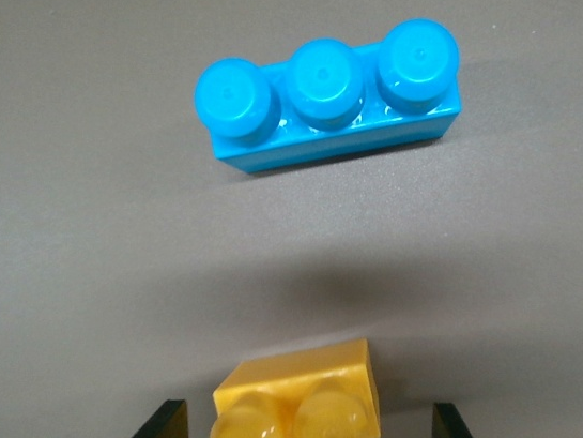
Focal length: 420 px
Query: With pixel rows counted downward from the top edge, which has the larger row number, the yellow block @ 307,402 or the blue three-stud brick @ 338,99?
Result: The yellow block.
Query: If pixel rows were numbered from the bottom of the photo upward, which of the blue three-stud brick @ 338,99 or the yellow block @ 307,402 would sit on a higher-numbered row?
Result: The blue three-stud brick.
